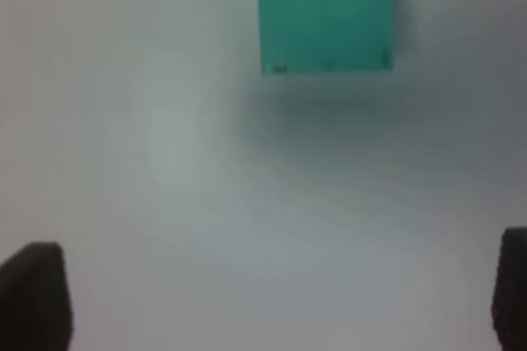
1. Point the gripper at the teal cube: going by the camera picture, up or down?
Up.
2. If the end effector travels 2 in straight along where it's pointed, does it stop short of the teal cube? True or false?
True.
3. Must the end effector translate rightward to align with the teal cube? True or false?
True.
